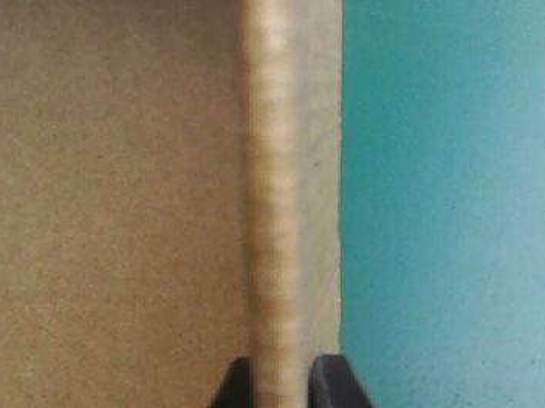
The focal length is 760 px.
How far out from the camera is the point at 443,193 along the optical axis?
43.3 cm

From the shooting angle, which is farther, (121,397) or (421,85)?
(421,85)

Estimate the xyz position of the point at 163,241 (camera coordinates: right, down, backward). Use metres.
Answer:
(-0.024, 0.008, -0.165)

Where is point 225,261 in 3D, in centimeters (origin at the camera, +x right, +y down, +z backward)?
(-1.0, 1.2, -16.3)

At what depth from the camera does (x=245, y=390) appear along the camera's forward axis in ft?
0.34

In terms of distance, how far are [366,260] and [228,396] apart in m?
0.32

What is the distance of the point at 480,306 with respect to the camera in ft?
1.29

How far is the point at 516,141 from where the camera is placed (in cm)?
44.0

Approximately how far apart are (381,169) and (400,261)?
63 mm

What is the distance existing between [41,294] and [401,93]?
1.139ft

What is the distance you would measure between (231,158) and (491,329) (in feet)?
0.87

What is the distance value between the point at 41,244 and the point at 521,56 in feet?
1.24

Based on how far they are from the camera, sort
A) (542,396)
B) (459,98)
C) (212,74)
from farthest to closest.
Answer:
(459,98), (542,396), (212,74)

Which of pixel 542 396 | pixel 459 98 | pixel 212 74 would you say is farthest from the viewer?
pixel 459 98

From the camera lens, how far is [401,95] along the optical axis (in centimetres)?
47.7

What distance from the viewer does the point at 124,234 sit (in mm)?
166

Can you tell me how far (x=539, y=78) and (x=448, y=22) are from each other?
0.244ft

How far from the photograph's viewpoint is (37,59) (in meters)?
0.16

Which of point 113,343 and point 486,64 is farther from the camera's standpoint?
point 486,64

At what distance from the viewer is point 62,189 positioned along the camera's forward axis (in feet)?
0.54

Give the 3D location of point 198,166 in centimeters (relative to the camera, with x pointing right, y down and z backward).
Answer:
(-1.6, -0.8, -16.2)

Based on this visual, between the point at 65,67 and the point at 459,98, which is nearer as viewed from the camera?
the point at 65,67

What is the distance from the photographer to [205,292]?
0.542ft
